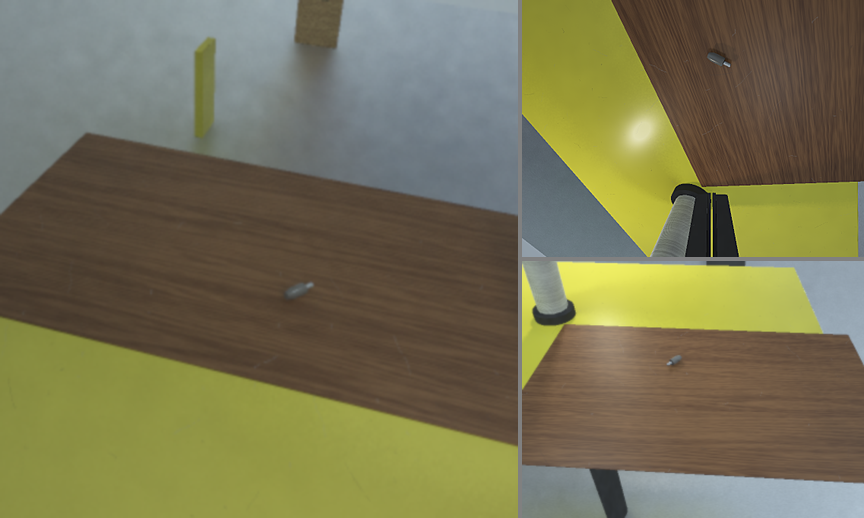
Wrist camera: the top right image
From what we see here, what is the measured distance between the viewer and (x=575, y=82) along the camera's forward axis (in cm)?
45.9

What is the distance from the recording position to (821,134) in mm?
359

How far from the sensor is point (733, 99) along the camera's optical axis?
375 mm

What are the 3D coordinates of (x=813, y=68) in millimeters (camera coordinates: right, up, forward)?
(156, 77, 312)

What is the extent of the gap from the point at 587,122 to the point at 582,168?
0.163m

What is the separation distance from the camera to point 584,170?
24.35 inches

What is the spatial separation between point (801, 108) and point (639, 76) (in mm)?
256

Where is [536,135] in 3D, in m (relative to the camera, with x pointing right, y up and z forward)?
(-1.360, -0.064, 2.238)

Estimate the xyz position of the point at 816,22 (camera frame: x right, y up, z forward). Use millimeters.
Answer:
(143, 122, 284)

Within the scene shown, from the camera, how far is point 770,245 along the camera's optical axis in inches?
22.44

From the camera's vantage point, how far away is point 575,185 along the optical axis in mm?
2567

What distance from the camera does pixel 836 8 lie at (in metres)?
0.270

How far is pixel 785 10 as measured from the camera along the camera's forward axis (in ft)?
0.944

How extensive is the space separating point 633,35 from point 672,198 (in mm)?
339

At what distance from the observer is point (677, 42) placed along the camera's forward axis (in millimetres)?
353
